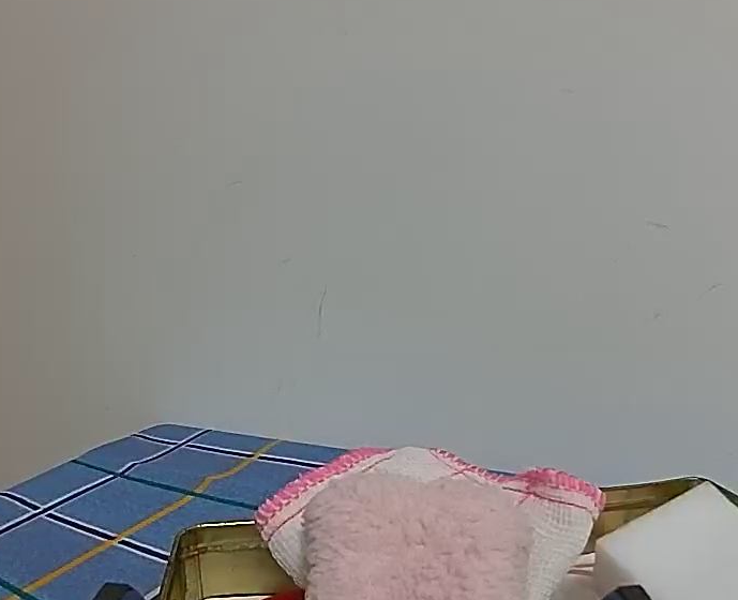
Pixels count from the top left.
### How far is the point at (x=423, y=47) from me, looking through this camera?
18.2 inches, roughly.

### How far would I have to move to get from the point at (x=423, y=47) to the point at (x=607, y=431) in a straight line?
roughly 12.0 inches

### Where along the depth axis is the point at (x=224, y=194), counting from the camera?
Around 21.7 inches.

